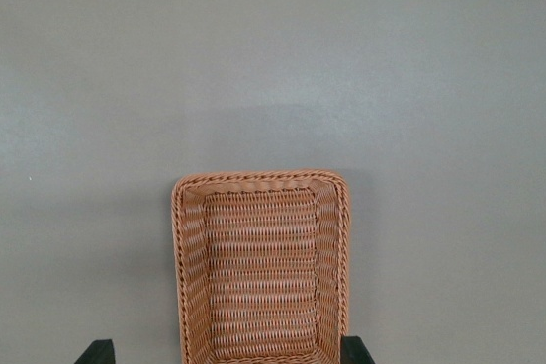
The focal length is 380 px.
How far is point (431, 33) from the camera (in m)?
0.54
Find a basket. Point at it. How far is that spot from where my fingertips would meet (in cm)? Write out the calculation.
Where the fingertips would meet: at (228, 344), depth ≈ 16.4 cm
Basket: at (261, 237), depth ≈ 58.7 cm
Ahead = object depth - fingertip depth = 58.7 - 16.4 = 42.3 cm
Right of the fingertips ≈ 2.3 cm
Down from the fingertips ≈ -1.0 cm
Straight-line distance = √(ahead² + right² + down²) = √(42.3² + 2.3² + (-1.0)²) = 42.4 cm
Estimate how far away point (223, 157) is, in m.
0.57
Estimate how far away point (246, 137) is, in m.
0.57
